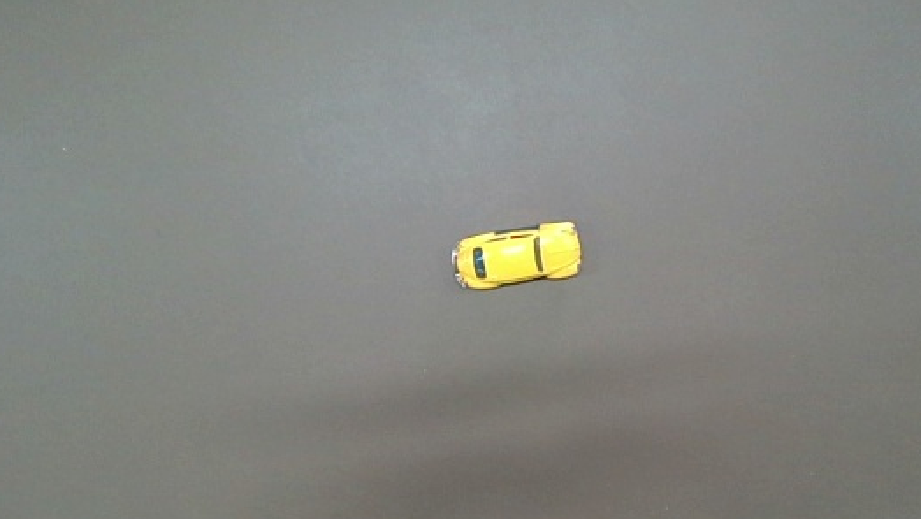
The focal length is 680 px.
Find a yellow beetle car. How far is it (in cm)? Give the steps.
Position in the image: (517, 255)
Edges: (452, 263), (581, 247)
Size in the image = √((581 − 452)² + (263 − 247)²) = 130 px
Physical size ≈ 11.1 cm
Distance = focal length × physical size ÷ size in the image = 680 × 11.1 ÷ 130 = 58.1 cm
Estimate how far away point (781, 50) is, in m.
0.574
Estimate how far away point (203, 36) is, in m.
0.556
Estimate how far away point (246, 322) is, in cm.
60.0
